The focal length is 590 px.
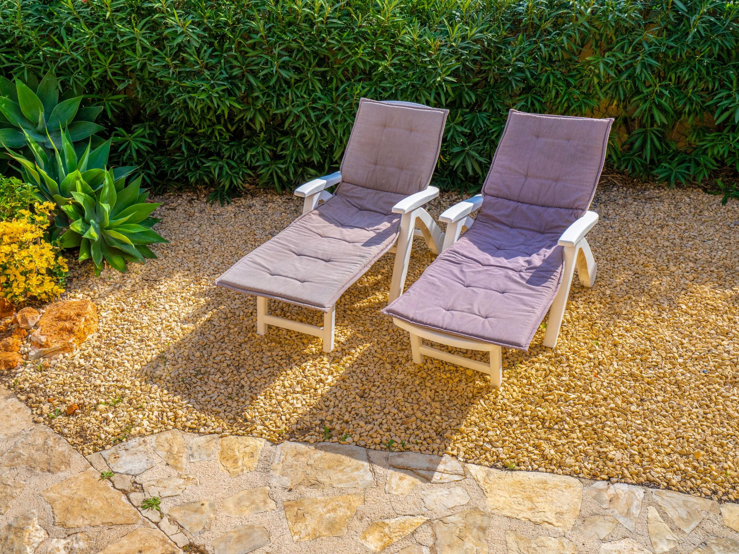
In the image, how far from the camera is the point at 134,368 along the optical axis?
320 centimetres

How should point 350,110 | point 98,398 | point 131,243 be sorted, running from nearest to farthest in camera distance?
point 98,398, point 131,243, point 350,110

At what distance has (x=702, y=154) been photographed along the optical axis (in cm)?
491

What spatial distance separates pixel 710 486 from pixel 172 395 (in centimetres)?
253

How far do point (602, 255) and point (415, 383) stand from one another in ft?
6.19

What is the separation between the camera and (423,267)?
13.5 ft

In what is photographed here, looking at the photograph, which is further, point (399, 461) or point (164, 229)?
point (164, 229)

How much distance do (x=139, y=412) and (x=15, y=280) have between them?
125 centimetres

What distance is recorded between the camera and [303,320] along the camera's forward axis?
3.57m

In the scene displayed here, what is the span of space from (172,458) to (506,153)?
2.64 m

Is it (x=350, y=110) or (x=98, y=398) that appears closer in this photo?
(x=98, y=398)

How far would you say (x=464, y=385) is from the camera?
309 cm

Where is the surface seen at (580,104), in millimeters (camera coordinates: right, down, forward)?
(1672, -1372, 4688)

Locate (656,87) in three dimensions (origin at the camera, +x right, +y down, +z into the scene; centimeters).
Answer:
(224, -148, 462)

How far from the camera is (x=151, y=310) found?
3.67m

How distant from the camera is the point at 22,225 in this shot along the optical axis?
3.46 meters

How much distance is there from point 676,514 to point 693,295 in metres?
1.73

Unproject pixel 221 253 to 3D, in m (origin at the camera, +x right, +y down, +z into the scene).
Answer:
(-1.08, -0.17, 4.29)

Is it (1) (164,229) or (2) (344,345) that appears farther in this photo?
(1) (164,229)

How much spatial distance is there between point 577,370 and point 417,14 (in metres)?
3.16

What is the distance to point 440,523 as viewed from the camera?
7.81 feet

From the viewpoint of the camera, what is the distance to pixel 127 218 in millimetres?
3887

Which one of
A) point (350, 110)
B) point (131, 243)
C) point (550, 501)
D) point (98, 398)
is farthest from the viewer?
point (350, 110)
